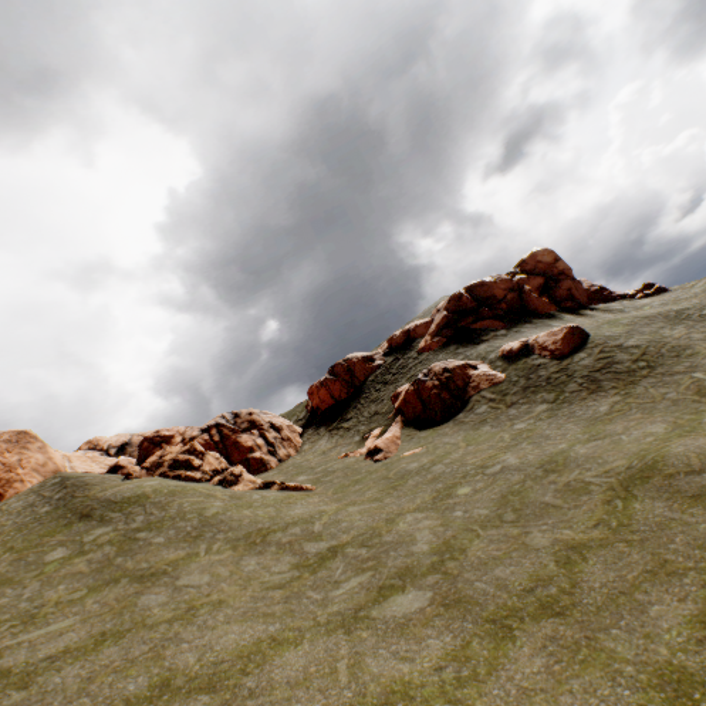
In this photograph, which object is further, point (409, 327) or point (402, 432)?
point (409, 327)

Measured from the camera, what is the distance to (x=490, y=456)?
19.5 m

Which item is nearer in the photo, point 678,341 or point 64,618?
point 64,618

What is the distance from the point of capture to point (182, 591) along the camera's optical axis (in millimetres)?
12994

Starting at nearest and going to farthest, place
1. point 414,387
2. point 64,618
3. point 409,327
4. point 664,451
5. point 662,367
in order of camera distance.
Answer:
point 64,618
point 664,451
point 662,367
point 414,387
point 409,327

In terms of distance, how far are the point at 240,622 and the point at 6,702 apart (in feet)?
16.0

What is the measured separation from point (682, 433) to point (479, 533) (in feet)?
25.3

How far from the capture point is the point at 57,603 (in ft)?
43.1

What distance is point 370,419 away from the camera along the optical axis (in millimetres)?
34212

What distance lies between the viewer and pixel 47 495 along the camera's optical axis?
24.3 meters

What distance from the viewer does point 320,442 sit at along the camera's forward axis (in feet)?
115

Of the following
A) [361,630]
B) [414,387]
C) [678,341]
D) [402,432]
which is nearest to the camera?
[361,630]

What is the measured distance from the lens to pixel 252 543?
1591 cm

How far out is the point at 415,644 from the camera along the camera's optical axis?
9389mm

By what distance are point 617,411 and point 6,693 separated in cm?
2155

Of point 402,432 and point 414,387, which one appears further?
point 414,387

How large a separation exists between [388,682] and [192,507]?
43.6 feet

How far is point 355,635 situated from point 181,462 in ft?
62.2

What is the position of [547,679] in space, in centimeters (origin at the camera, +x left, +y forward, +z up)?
(-337, 774, -568)

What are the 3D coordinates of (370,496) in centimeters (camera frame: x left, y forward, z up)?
(-73, 1958, -631)

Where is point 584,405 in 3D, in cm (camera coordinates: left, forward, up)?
(-1069, 2117, -251)

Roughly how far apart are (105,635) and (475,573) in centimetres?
947

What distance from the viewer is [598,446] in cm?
1637
